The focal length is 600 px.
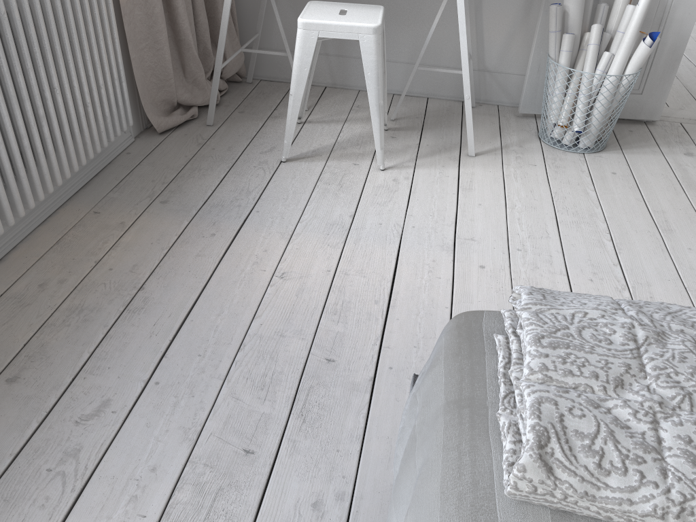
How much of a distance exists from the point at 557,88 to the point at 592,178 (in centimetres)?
40

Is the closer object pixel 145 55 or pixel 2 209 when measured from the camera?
pixel 2 209

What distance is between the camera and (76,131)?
1901 millimetres

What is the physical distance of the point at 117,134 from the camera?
7.07 feet

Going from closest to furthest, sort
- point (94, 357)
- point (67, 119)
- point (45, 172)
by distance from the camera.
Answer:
point (94, 357) < point (45, 172) < point (67, 119)

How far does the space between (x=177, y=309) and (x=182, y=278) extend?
14cm

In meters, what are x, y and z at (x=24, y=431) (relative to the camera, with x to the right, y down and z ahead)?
(-0.69, 0.37, 1.28)

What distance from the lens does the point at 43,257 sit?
5.87ft

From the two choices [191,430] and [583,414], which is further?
[191,430]

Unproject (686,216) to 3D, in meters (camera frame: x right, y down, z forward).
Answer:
(1.22, -0.15, 2.17)

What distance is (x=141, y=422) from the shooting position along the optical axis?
1.32 meters

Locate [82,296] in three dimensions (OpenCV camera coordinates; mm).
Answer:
(-729, 102, 1655)

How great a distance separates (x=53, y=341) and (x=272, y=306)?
555 millimetres

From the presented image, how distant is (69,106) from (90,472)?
3.78 ft

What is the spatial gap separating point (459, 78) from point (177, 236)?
5.63ft

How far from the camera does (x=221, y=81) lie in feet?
9.45

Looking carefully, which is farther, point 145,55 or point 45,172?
point 145,55

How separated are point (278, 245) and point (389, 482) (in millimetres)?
893

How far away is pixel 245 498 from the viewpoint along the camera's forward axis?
3.87 feet

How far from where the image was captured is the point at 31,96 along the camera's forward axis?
1.69 meters

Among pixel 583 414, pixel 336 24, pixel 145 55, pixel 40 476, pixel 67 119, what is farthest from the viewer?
pixel 145 55

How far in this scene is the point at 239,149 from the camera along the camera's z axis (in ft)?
8.03

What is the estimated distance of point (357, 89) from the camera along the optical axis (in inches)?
121
